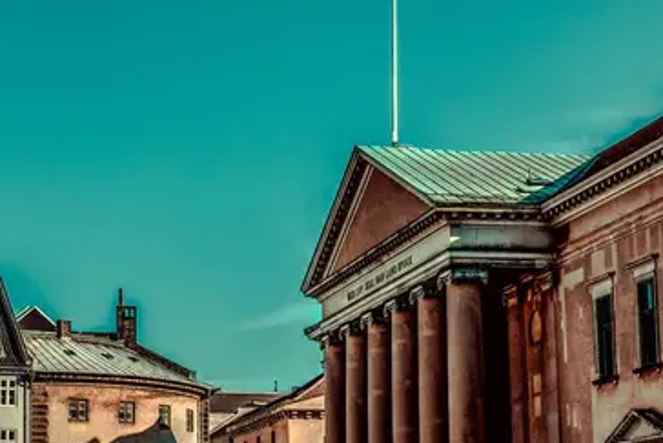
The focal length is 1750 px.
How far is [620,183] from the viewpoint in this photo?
47.9 metres

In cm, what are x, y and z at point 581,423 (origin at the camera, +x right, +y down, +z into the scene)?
(720, 582, 5063)

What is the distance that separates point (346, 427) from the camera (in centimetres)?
6342

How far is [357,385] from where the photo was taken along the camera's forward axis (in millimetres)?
62511

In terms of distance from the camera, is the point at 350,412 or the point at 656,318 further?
the point at 350,412

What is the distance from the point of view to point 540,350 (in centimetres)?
5347

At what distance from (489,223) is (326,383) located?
15.2m

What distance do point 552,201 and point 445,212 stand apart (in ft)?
10.4

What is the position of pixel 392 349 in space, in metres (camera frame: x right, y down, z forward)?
(2.03, 4.24, 58.28)

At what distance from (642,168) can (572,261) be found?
5883 mm

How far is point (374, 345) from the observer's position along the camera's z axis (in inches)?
2359

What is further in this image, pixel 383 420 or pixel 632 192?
pixel 383 420

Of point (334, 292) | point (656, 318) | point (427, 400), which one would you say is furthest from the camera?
point (334, 292)

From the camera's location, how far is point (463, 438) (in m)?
52.1

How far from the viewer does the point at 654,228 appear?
152 feet

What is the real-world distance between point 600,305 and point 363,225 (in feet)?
43.4

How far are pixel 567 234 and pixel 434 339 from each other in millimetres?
5542

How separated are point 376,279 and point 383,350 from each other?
2.48 m

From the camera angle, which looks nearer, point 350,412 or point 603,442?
point 603,442

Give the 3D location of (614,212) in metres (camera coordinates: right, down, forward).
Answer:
(7.82, -0.25, 48.57)

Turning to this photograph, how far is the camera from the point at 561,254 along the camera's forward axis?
171ft

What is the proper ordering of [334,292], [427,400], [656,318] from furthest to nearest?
[334,292], [427,400], [656,318]

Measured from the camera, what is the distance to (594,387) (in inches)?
1958
